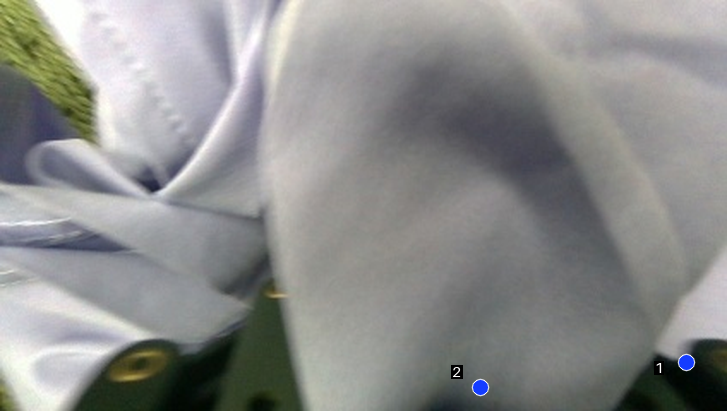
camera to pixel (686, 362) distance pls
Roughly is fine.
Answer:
6 cm
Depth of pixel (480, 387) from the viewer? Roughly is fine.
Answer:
6 cm
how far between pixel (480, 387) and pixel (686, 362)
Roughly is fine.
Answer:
3 cm
